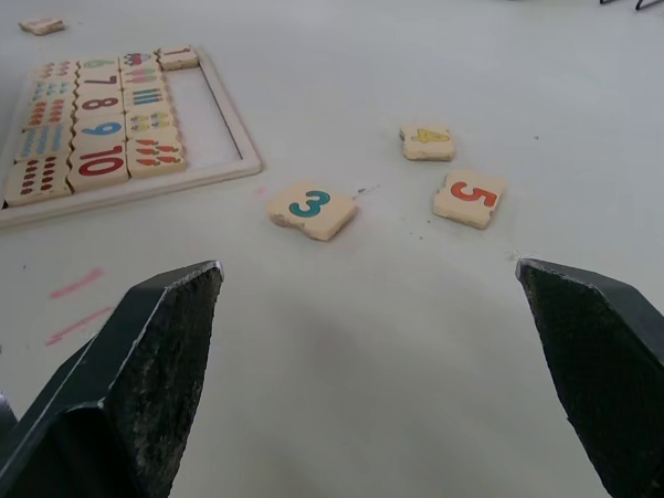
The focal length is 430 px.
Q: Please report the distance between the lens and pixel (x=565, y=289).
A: Close to 84 millimeters.
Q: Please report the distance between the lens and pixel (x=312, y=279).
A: Close to 174 millimeters.
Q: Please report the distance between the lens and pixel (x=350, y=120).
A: Close to 268 millimeters.
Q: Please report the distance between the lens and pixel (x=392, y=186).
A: Close to 220 millimeters.
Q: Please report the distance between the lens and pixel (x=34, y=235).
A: Close to 192 millimeters.
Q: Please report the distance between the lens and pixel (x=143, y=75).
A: Close to 304 millimeters.
